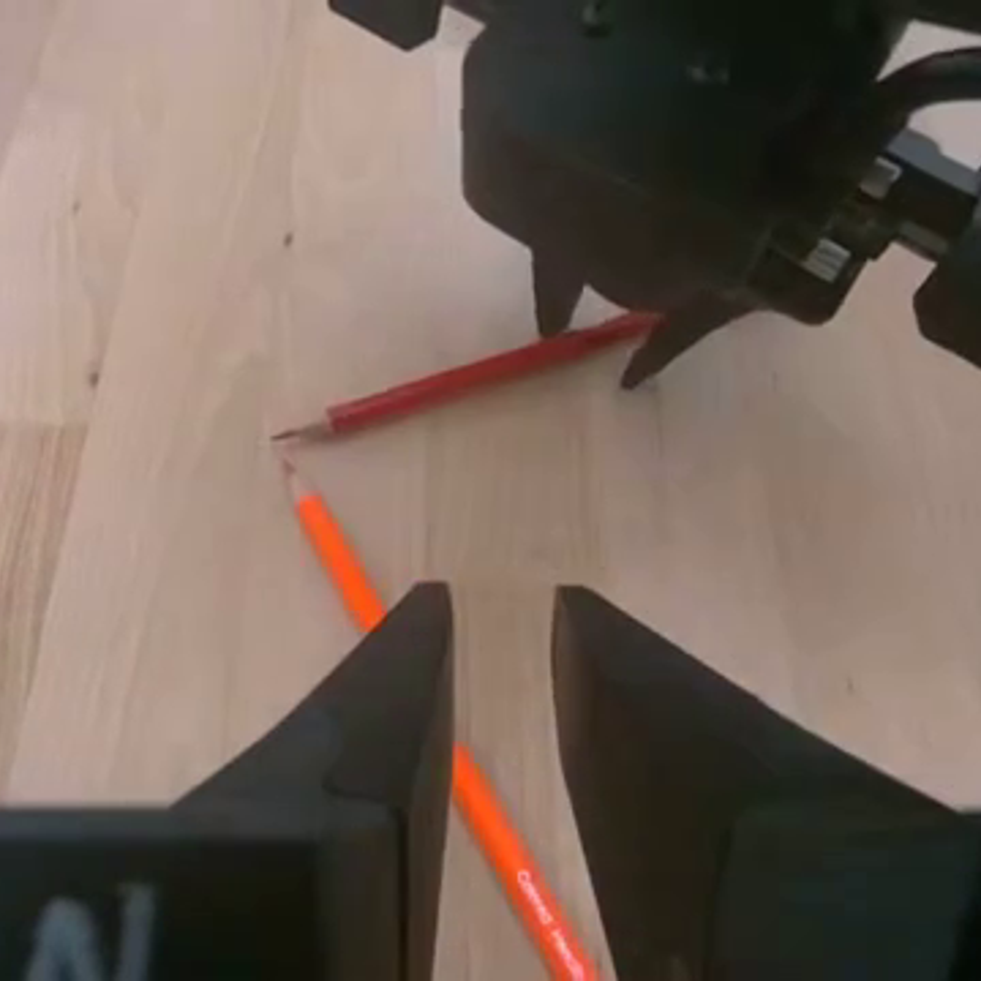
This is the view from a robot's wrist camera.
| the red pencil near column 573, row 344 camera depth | 266 millimetres |
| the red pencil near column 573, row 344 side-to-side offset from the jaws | right 33 millimetres |
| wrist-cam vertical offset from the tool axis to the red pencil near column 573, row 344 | up 1 millimetre |
